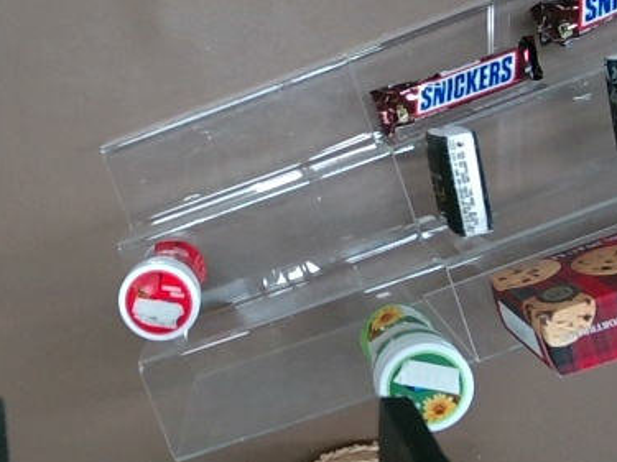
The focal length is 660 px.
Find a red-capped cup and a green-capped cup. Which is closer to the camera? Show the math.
Red-capped cup: at (160, 291), depth ≈ 42.6 cm
Green-capped cup: at (418, 375), depth ≈ 35.1 cm
Compare the depths: 35.1 < 42.6
Closer: green-capped cup
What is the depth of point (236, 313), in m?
0.585
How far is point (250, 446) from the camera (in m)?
0.614
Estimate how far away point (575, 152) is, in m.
0.570
